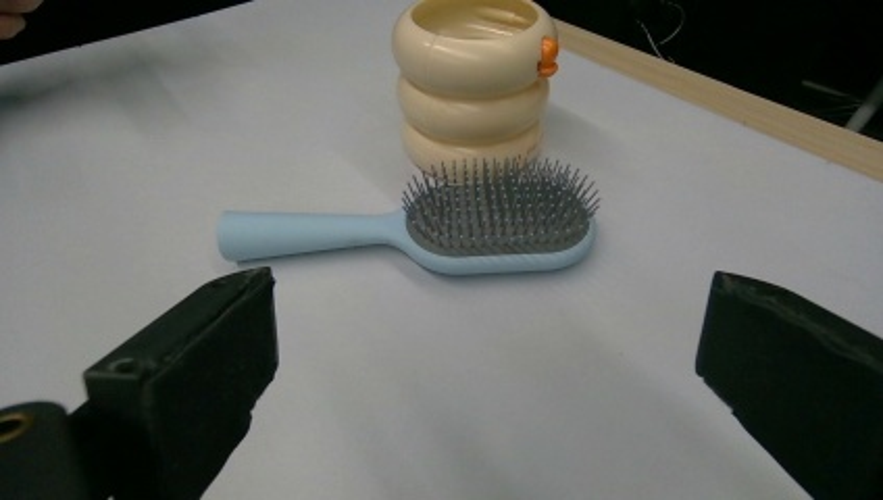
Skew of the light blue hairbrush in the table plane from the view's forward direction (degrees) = 88
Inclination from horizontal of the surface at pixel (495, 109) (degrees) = 75
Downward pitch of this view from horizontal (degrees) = 48
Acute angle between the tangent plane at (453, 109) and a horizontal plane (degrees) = 74
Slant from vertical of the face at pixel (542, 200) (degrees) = 87
